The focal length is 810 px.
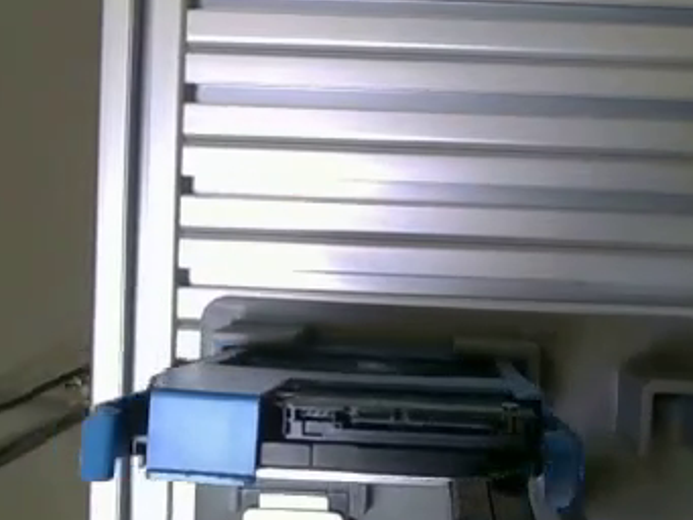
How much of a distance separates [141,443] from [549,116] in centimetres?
22.1

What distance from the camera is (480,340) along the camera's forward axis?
13.35 inches

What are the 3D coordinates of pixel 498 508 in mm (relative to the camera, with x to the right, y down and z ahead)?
(28, 46, 145)

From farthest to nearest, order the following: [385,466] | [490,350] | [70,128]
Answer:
[70,128]
[490,350]
[385,466]

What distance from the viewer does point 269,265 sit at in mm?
355

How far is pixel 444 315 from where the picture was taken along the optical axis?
13.47 inches

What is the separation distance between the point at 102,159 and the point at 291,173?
0.08m

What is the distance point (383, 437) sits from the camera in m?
0.20

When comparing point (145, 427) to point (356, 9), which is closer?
point (145, 427)

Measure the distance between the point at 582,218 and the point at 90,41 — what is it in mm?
1045

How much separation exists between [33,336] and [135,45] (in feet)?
3.12

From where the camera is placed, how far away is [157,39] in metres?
0.36

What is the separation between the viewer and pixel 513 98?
1.122ft

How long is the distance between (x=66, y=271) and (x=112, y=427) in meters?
1.08

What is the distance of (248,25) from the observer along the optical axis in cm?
35.8

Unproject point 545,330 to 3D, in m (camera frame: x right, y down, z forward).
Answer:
(0.086, 0.030, 0.339)

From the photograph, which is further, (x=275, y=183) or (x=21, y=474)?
(x=21, y=474)

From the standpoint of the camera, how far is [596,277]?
13.29 inches

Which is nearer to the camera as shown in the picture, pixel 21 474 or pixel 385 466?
pixel 385 466

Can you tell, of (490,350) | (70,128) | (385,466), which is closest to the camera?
(385,466)

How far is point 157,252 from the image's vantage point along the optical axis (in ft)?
1.19

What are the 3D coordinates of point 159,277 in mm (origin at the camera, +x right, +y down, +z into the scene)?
(-81, 8, 363)

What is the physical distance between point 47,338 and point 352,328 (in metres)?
0.98
